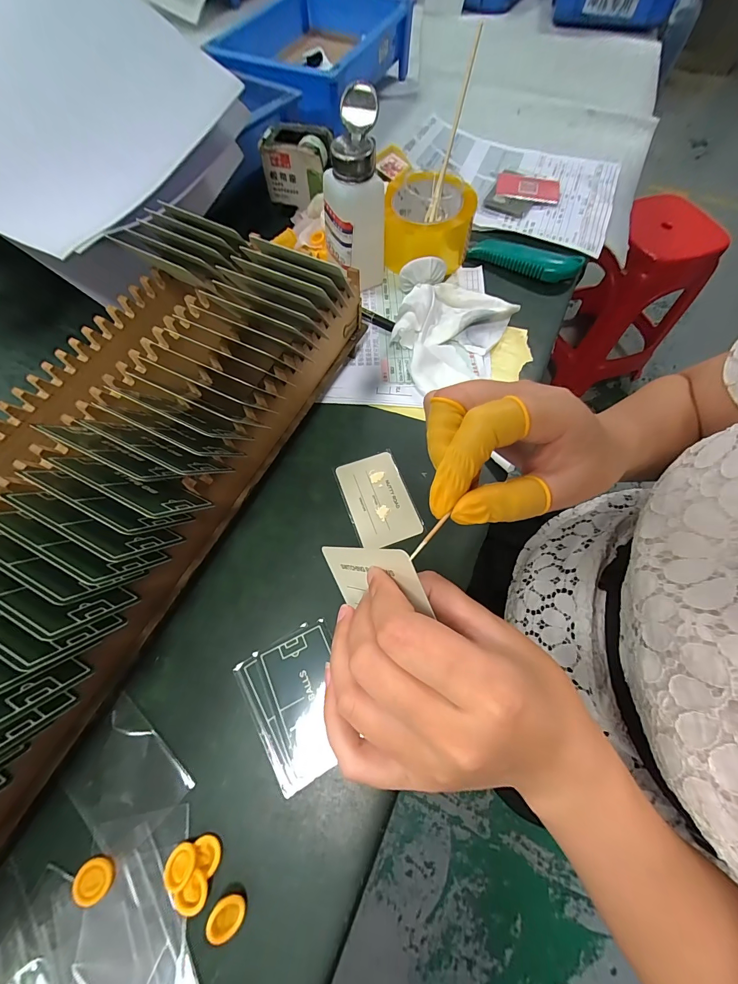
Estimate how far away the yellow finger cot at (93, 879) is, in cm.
20.9
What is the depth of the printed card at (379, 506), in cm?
31.4
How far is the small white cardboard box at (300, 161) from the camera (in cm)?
42.6
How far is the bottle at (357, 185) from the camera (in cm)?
35.4
